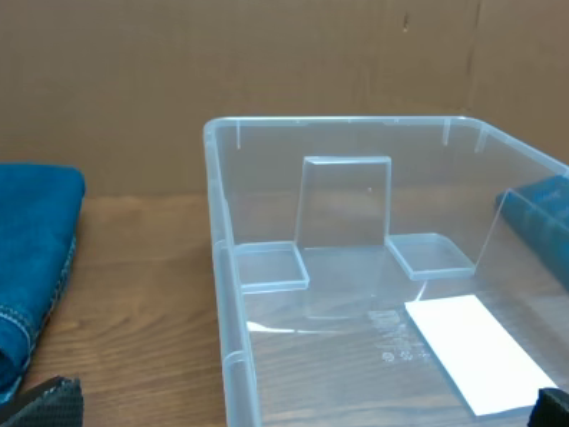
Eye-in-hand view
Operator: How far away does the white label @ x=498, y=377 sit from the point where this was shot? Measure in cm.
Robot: Looks like 34.0 centimetres.
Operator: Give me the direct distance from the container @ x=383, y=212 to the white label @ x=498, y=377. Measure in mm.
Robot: Around 205 millimetres, point to point.
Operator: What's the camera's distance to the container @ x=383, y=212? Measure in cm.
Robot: That's 48.7 centimetres.
